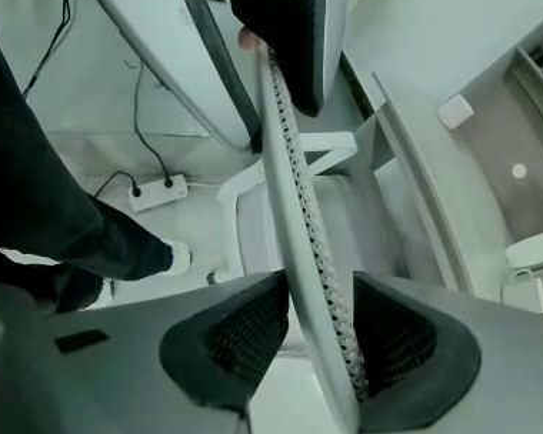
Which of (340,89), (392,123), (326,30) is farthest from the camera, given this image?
(340,89)

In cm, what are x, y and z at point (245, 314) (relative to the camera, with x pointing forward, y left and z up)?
(8.4, 1.1, -3.8)

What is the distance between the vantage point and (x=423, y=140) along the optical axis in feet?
1.321

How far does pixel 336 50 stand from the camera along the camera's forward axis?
0.081m

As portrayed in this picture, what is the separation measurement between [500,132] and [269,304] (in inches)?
34.52

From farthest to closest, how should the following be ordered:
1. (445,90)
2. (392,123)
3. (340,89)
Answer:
1. (340,89)
2. (445,90)
3. (392,123)

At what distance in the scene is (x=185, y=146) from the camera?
0.725 metres

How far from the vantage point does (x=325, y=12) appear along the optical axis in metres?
0.062

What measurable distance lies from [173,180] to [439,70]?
1194mm

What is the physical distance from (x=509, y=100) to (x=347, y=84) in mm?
916

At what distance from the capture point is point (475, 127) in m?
0.503

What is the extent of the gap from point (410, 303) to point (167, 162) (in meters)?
0.873

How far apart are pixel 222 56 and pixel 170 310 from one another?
3.44 inches

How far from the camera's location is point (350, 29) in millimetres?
968

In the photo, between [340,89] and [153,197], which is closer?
[153,197]

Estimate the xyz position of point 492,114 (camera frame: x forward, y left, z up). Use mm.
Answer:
(432, -744, 319)

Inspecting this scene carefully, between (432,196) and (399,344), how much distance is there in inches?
17.01

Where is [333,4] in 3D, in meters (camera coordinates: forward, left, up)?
(0.060, -0.021, 0.088)

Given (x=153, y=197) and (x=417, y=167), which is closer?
(x=417, y=167)

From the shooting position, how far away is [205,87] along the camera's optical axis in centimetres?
6.8

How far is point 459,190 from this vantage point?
15.38 inches

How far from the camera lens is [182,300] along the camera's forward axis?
3.14 inches

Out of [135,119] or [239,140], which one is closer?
[239,140]
